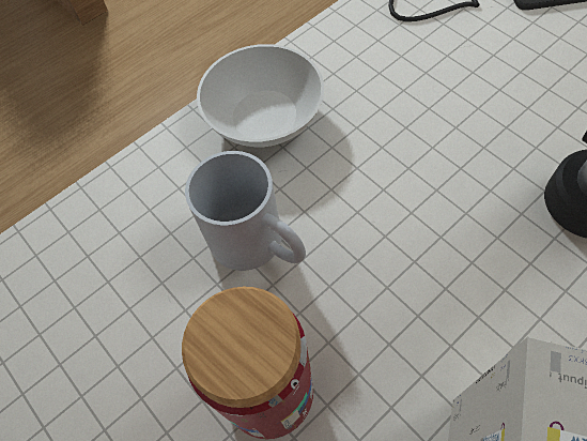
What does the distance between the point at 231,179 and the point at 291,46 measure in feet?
0.72

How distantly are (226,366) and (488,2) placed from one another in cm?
53.1

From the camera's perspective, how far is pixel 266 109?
53.7 cm

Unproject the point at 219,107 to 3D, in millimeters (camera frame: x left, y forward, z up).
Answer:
(75, 529, 115)

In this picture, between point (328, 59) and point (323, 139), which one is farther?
point (328, 59)

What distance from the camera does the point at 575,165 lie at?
1.456ft

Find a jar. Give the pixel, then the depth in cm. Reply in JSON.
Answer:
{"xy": [249, 361], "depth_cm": 27.0}

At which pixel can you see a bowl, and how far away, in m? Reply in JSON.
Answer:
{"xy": [260, 94], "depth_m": 0.547}

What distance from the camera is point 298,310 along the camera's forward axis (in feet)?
1.42

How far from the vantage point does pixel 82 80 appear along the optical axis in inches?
58.91

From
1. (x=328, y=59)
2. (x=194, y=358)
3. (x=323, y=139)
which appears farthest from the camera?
(x=328, y=59)

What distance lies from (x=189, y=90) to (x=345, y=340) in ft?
3.87

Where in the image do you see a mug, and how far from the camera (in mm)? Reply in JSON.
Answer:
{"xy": [234, 198], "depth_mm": 470}

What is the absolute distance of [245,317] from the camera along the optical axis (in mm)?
282

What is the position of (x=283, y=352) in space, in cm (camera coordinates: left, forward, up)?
(0.5, 27.1, -7.0)

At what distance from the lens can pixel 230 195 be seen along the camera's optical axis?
1.521 feet

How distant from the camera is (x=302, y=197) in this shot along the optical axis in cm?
48.8

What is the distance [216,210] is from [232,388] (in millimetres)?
228

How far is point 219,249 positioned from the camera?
0.42 meters

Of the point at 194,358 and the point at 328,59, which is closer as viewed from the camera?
the point at 194,358
